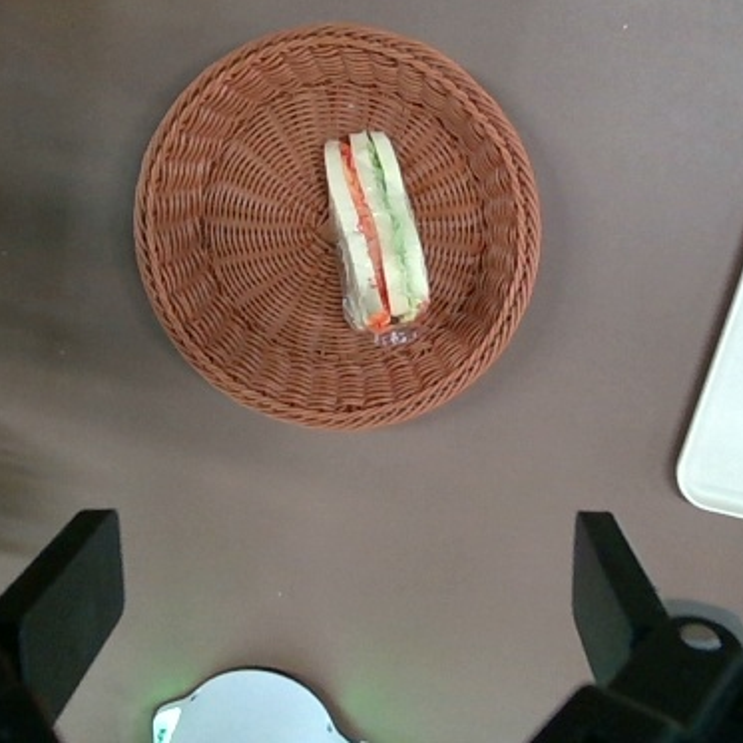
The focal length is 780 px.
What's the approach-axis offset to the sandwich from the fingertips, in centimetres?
~35.2cm.
